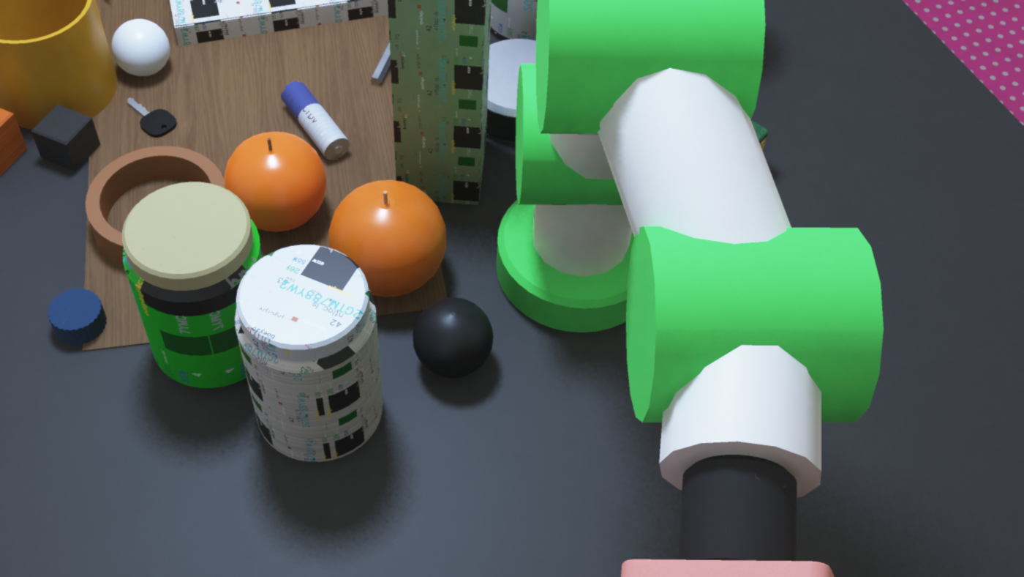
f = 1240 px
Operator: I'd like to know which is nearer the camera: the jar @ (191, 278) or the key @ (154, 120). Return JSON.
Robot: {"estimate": "jar"}
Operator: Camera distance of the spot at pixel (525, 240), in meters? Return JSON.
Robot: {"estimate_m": 0.833}
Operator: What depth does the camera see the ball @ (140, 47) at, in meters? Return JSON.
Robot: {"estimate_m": 0.927}
